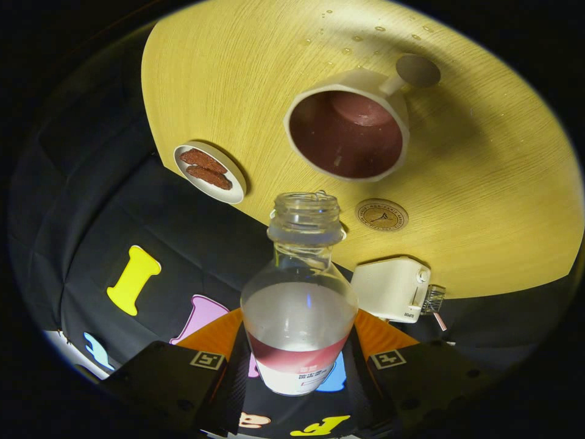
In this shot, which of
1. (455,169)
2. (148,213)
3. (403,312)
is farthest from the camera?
(148,213)

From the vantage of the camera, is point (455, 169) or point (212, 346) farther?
point (455, 169)

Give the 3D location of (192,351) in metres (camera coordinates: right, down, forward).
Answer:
(-0.048, 0.069, 0.064)

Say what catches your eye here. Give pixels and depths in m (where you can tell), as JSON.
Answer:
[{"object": "coaster", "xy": [381, 214], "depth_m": 0.329}, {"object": "cup", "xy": [348, 132], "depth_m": 0.173}, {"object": "table", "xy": [484, 183]}, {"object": "bottle", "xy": [300, 317], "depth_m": 0.079}]

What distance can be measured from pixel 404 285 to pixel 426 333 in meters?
0.755

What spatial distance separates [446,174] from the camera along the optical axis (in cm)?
18.8

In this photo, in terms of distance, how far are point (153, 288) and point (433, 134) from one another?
862 mm

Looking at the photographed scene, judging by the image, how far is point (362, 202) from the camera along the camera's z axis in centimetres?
32.7

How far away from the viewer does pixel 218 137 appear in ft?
1.026

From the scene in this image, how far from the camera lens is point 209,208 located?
2.313 ft

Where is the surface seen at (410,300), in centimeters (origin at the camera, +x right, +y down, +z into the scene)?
(24.6, 19.4, 33.2)

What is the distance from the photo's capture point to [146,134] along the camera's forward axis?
63.9 cm

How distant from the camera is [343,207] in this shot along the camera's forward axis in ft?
1.207

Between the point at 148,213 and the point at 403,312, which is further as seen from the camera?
the point at 148,213

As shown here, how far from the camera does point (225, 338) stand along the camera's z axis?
0.283 feet

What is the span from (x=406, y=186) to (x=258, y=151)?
24.1cm

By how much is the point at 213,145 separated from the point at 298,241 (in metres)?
0.347

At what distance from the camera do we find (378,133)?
0.162m
